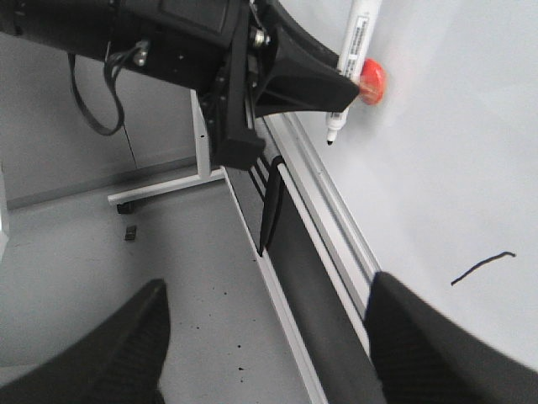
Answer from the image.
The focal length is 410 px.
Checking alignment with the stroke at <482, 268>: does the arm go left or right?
right
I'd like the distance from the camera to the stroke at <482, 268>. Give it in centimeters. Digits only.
24.9
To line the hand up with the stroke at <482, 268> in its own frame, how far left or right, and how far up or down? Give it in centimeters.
right by 12.7, down by 5.9
